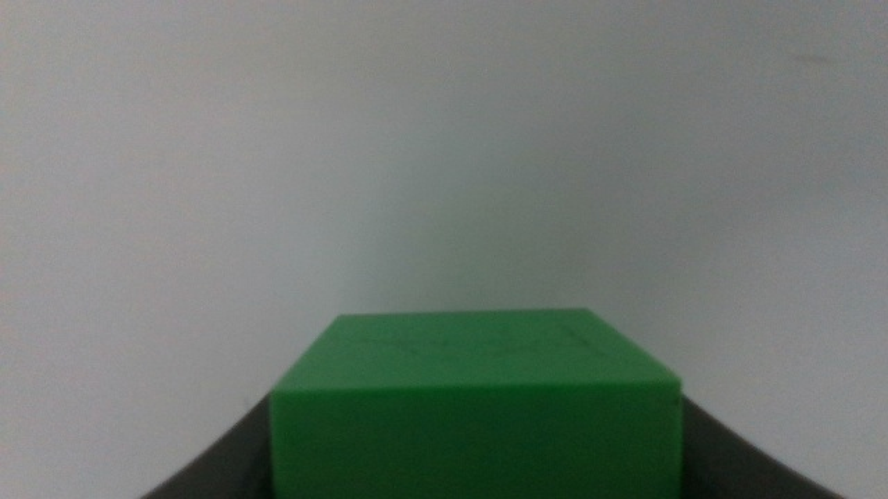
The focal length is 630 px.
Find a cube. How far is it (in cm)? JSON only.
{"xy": [477, 402], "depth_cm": 8.5}
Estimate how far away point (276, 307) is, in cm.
15.3
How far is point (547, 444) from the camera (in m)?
0.086
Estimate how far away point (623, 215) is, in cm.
15.8
